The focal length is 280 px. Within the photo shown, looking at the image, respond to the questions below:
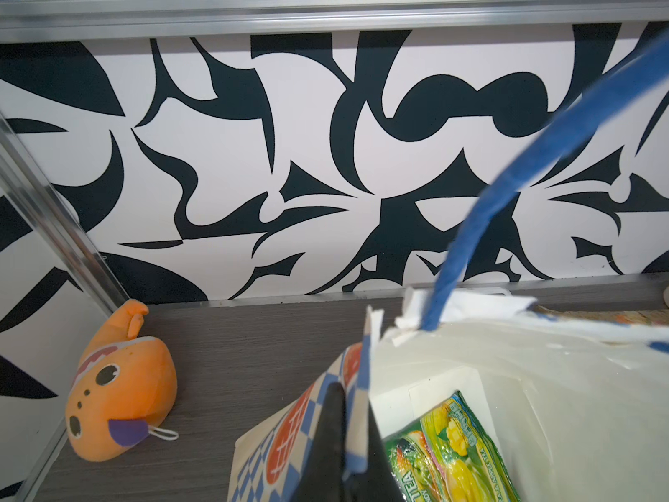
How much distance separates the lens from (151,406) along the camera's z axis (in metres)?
0.337

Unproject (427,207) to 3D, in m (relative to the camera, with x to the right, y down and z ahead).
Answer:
(0.157, -0.070, 0.469)

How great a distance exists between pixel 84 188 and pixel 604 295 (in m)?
0.924

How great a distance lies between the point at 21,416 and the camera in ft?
1.291

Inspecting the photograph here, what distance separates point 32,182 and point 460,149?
0.602 metres

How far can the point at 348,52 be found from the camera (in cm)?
32.7

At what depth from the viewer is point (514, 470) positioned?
0.267 meters

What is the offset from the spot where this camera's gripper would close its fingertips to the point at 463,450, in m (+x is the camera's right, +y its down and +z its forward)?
(0.121, 0.132, 0.175)

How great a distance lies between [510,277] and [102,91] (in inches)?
28.83

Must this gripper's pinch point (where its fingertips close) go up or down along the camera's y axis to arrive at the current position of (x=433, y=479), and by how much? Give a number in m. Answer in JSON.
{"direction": "down", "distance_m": 0.148}

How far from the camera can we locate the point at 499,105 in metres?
0.375

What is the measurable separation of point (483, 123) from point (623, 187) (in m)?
0.304

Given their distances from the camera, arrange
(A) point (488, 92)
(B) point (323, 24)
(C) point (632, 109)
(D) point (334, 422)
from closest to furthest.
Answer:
(D) point (334, 422)
(B) point (323, 24)
(A) point (488, 92)
(C) point (632, 109)

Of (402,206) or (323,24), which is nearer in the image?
(323,24)

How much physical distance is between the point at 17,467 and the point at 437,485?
530 millimetres

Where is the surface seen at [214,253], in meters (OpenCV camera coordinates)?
(-0.211, 0.003, 0.501)

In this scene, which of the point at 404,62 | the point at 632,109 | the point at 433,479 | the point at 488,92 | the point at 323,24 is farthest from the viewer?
the point at 632,109

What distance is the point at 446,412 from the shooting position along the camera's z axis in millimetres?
289

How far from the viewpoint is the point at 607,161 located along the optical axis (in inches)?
17.17

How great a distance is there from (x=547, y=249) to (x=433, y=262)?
227 mm

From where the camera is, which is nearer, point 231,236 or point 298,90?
point 298,90

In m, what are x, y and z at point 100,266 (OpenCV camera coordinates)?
(-0.403, 0.024, 0.495)

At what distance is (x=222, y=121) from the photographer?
0.367m

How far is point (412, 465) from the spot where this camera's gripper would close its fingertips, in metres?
0.231

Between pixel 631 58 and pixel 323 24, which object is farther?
pixel 631 58

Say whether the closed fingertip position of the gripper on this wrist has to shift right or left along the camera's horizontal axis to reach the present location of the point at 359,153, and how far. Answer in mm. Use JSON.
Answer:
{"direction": "right", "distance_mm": 35}

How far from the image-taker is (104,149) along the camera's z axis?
15.10 inches
